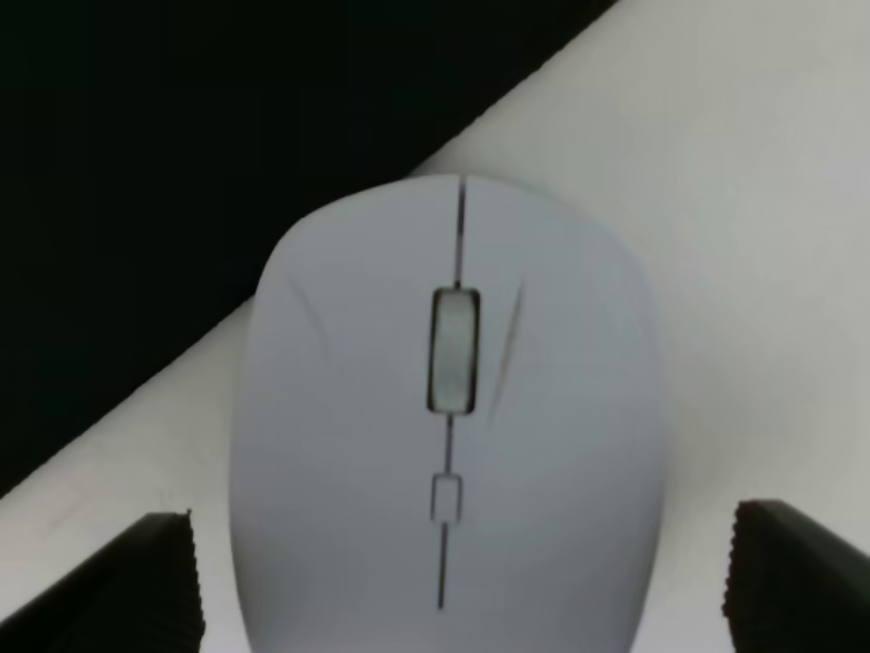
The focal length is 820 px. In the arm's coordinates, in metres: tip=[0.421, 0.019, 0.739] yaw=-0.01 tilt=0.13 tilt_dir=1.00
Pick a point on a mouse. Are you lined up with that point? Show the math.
Mouse: at (449, 407)
Going straight down, the gripper lands at: (465, 533)
Offset right in the image: about -0.003 m
Offset up in the image: about 0.023 m
Image right, in the arm's axes = (cos(yaw), sin(yaw)) = (cos(-0.01), sin(-0.01)) = (1.000, -0.010)
Image up, in the arm's axes = (-sin(yaw), cos(yaw)) = (0.010, 1.000)
Move = offset right * image right + offset up * image up = -0.003 * (1.000, -0.010) + 0.023 * (0.010, 1.000) = (-0.003, 0.023) m
Goal = tip + move = (0.421, 0.019) + (-0.003, 0.023) = (0.418, 0.042) m
Distance to move = sqrt((-0.003)^2 + 0.023^2) = 0.023 m
Lined up (within 0.02 m)? 0.023 >= 0.02, so no
